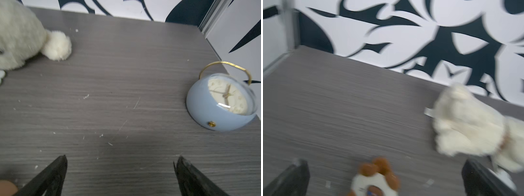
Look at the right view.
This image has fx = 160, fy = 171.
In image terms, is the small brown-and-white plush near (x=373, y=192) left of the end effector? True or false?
true
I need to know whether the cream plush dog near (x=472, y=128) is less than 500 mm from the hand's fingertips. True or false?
true
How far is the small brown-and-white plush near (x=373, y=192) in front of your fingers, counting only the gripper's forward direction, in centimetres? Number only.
8.0
